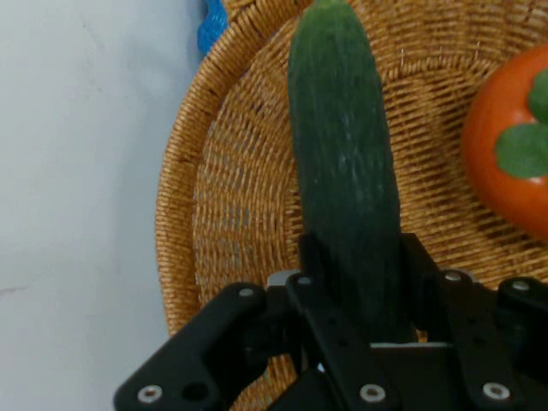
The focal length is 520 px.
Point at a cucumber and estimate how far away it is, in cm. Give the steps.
Pixel: (339, 128)
Opposite edges: (298, 180), (392, 166)
Apparent span = √((392 − 298)² + (180 − 166)²) = 95 px
Real span ≈ 3.4 cm
Depth = focal length × real span / apparent span = 520 × 3.4 / 95 = 18.6 cm
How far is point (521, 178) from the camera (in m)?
0.204
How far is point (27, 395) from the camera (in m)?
0.341
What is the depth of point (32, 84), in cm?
36.6
